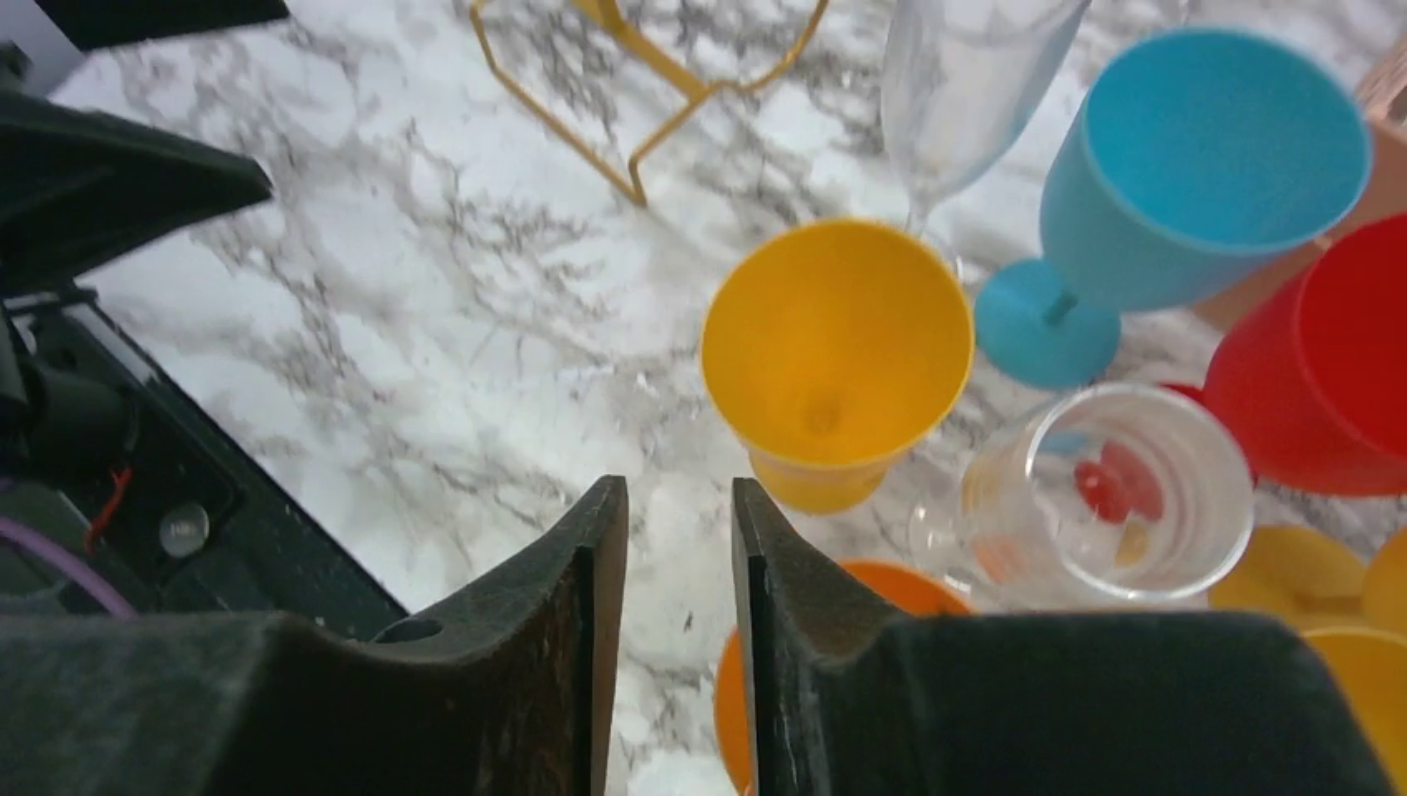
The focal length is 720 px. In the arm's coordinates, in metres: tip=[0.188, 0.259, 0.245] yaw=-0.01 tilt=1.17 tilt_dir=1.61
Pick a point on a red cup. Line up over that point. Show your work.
Red cup: at (1306, 373)
Going straight down, the gripper lands at: (751, 570)
Gap right in the image: about 0.172 m
Gap up in the image: about 0.042 m
Image right, in the arm's axes = (cos(yaw), sin(yaw)) = (cos(-0.01), sin(-0.01)) = (1.000, -0.010)
Image up, in the arm's axes = (-sin(yaw), cos(yaw)) = (0.010, 1.000)
Move = gap right * image right + gap up * image up = 0.172 * (1.000, -0.010) + 0.042 * (0.010, 1.000) = (0.172, 0.040) m
New position = tip + move = (0.188, 0.259) + (0.172, 0.040) = (0.360, 0.299) m
Distance to move = sqrt(0.172^2 + 0.040^2) = 0.177 m
Already lined up (within 0.02 m)? 0.177 >= 0.02, so no
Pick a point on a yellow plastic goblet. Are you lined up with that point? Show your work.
Yellow plastic goblet: at (837, 327)
Going straight down, the gripper lands at: (751, 570)
Gap right in the image: about 0.042 m
Gap up in the image: about 0.085 m
Image right, in the arm's axes = (cos(yaw), sin(yaw)) = (cos(-0.01), sin(-0.01)) = (1.000, -0.010)
Image up, in the arm's axes = (-sin(yaw), cos(yaw)) = (0.010, 1.000)
Move = gap right * image right + gap up * image up = 0.042 * (1.000, -0.010) + 0.085 * (0.010, 1.000) = (0.043, 0.085) m
New position = tip + move = (0.188, 0.259) + (0.043, 0.085) = (0.231, 0.344) m
Distance to move = sqrt(0.043^2 + 0.085^2) = 0.095 m
Lined up (within 0.02 m)? 0.095 >= 0.02, so no
